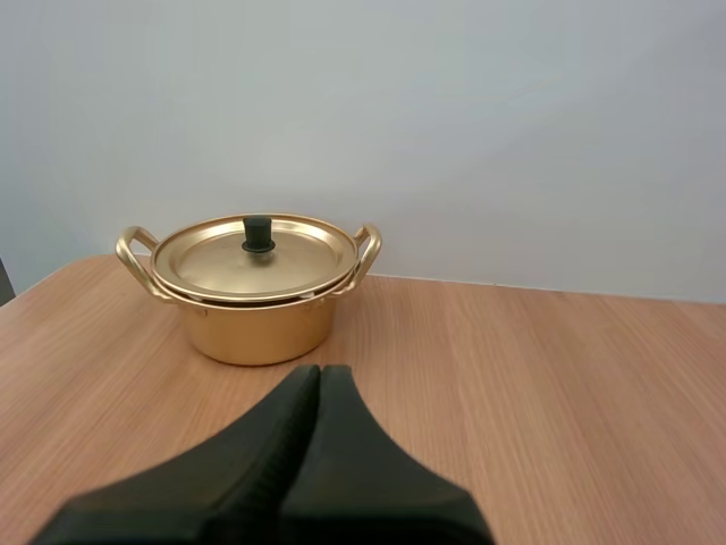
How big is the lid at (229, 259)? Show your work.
Real span ~ 15.9 cm
Edges: (152, 263), (356, 255)
Span in pixels = sqrt((356 - 152)**2 + (263 - 255)**2) = 204 px
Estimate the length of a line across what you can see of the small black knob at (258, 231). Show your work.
Real span ~ 2.9 cm
Edges: (258, 216), (258, 252)
Span in pixels = 252 - 216 = 36 px
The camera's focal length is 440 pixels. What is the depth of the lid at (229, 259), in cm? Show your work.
Depth = focal length * real span / span in pixels = 440 * 15.9 / 204 = 34.3 cm
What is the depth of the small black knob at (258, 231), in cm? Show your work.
Depth = focal length * real span / span in pixels = 440 * 2.9 / 36 = 35.4 cm
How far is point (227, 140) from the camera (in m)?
0.446
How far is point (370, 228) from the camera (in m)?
0.379
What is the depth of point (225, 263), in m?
0.347
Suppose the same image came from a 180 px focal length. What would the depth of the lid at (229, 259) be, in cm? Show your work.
Depth = focal length * real span / span in pixels = 180 * 15.9 / 204 = 14.0 cm
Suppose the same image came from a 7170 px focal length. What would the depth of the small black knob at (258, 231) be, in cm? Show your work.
Depth = focal length * real span / span in pixels = 7170 * 2.9 / 36 = 577.6 cm
